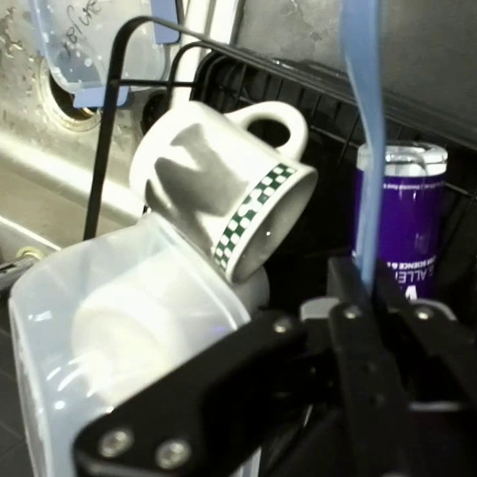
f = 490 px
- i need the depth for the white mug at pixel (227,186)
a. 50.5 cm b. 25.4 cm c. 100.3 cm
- b
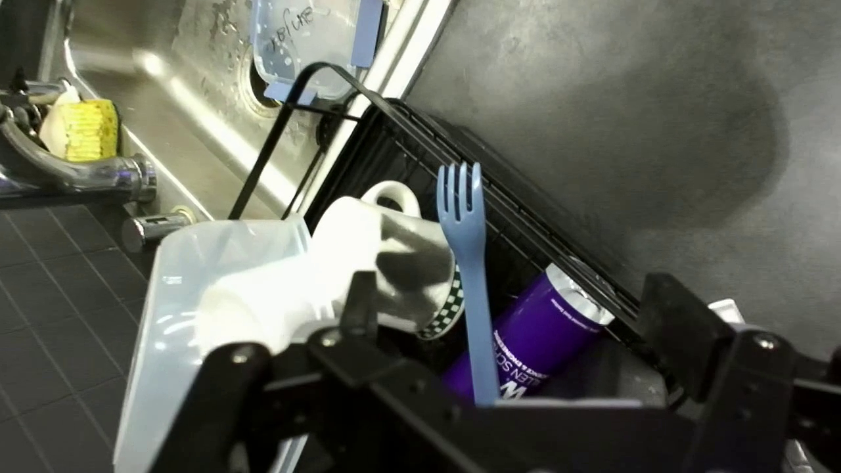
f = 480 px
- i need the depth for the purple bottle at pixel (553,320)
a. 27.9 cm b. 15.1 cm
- a
